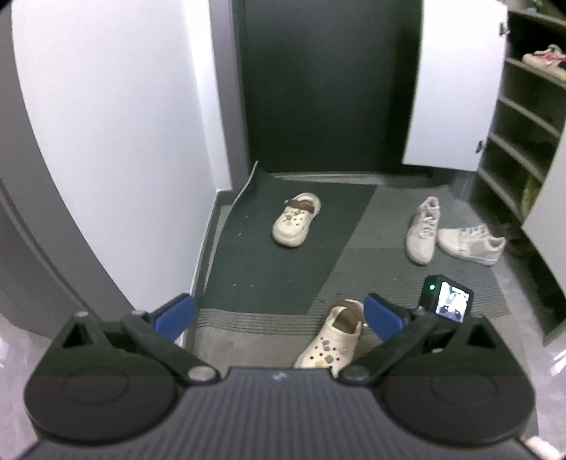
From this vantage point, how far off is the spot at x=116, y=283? about 0.332 m
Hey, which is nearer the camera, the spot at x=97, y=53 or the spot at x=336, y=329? the spot at x=97, y=53
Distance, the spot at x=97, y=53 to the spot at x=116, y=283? about 0.341 m
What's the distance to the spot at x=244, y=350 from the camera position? about 0.604 m
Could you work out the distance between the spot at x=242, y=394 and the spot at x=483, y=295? about 0.915 m
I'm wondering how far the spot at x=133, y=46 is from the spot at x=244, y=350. about 0.701 m
